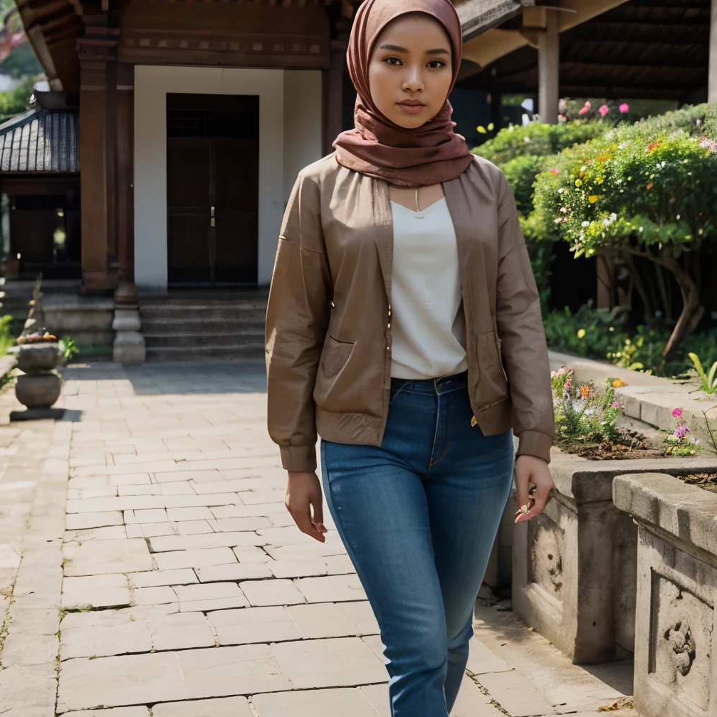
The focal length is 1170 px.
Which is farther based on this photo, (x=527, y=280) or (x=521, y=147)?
(x=521, y=147)

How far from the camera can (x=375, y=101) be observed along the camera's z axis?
259 cm

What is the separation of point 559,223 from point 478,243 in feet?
23.6

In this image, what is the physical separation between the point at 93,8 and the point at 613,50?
718 cm

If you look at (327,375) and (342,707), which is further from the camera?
(342,707)

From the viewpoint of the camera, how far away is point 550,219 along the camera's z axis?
388 inches

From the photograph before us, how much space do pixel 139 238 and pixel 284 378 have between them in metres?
15.3

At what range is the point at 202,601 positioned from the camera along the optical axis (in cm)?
485

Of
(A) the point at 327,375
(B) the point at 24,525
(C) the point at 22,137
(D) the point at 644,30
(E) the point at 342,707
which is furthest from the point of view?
(C) the point at 22,137

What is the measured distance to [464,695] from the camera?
3.75 metres

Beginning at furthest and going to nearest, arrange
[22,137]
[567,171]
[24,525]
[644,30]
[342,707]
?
[22,137], [644,30], [567,171], [24,525], [342,707]

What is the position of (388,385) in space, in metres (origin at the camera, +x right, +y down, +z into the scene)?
(0.06, 0.06, 2.49)

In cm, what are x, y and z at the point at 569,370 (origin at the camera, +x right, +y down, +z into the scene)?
(96, 5, 524)

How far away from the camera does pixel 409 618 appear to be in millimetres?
2395

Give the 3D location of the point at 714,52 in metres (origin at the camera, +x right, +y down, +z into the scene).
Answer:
(3.44, -2.96, 11.24)

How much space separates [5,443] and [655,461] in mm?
6292

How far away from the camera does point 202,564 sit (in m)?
5.39

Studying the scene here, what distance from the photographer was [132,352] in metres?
14.3

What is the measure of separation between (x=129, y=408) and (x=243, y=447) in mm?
2472

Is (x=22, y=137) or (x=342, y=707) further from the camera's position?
(x=22, y=137)

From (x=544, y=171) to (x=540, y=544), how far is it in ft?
22.4

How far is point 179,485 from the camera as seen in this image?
23.5 feet

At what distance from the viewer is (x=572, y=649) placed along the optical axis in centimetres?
404
